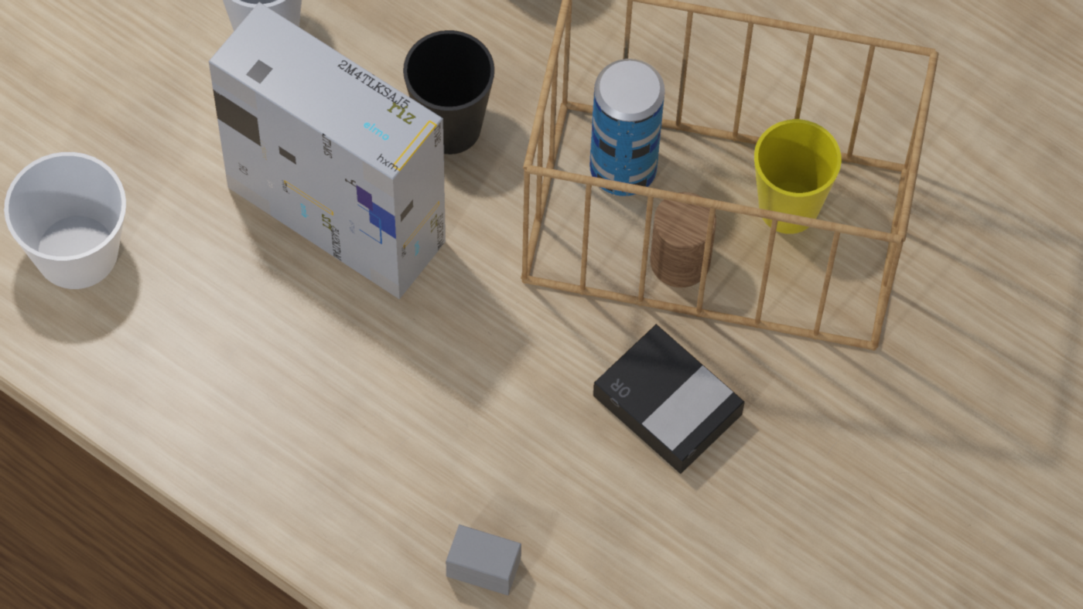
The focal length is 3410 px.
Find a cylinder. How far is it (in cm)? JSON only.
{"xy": [680, 242], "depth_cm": 256.4}
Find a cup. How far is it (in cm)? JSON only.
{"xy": [795, 170], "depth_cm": 265.0}
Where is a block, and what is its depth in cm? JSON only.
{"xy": [483, 559], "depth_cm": 249.7}
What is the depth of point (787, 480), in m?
2.56
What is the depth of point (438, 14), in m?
2.73
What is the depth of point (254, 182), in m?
2.61
